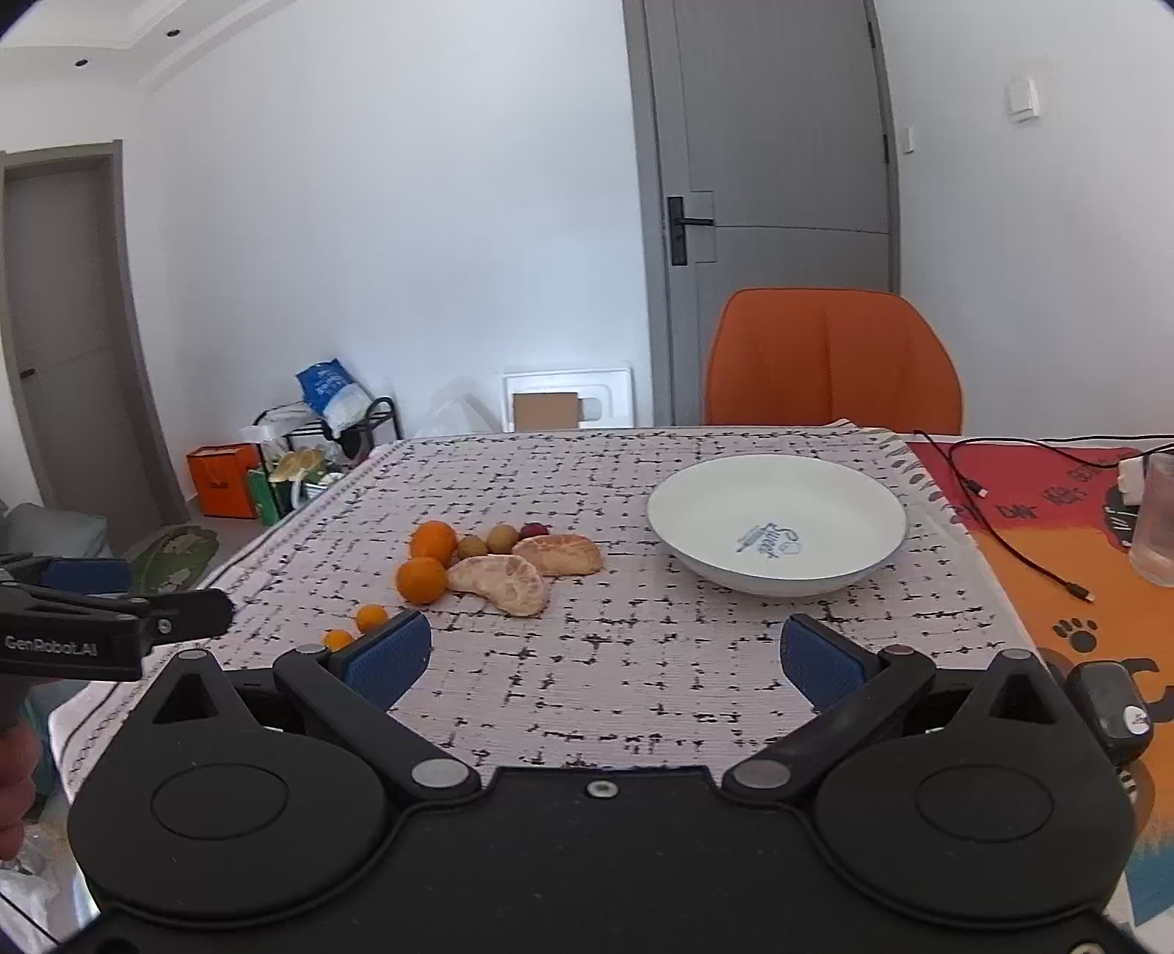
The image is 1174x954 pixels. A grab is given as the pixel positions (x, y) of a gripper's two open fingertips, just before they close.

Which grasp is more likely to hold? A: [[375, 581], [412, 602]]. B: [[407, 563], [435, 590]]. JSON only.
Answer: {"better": "B", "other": "misses"}

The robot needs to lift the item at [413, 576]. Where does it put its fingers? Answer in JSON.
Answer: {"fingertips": [[392, 563], [450, 590]]}

